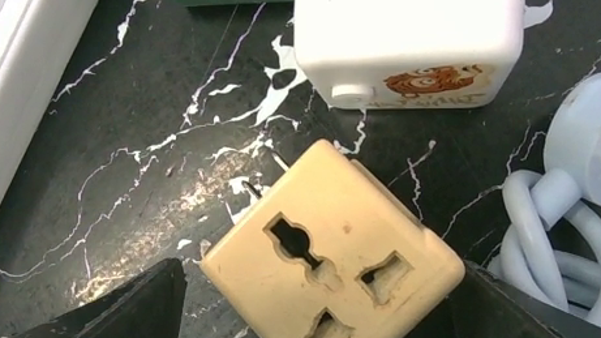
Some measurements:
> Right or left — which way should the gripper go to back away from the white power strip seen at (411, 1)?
Left
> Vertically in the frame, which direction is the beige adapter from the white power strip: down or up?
Down
